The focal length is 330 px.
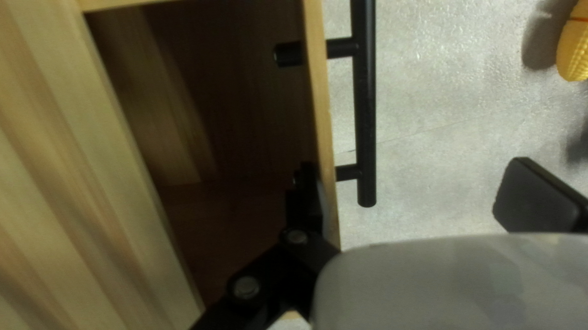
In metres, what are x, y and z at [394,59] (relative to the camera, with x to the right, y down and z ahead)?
(0.078, -0.083, 0.252)

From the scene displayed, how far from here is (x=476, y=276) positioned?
72 millimetres

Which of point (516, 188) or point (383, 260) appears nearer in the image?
point (383, 260)

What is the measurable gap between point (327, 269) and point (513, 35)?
0.254 m

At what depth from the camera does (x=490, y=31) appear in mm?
242

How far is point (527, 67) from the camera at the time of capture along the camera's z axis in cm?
25.4

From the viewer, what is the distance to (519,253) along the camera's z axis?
3.05 inches

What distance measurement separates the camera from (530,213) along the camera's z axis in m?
0.135

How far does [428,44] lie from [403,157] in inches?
3.78

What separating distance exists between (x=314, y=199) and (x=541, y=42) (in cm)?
24.1

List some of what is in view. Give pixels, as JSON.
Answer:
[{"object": "black handle", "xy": [365, 116]}, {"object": "drawer", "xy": [227, 110]}]

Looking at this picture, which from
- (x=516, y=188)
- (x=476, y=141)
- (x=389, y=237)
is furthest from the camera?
(x=389, y=237)

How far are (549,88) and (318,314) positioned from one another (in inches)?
11.49

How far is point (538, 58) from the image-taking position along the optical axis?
25.1cm

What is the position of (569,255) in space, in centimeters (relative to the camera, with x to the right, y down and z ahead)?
(6.5, 2.1, 7.6)

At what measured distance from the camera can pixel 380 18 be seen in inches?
9.39

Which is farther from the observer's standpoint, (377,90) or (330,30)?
(377,90)

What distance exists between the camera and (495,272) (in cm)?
7.3
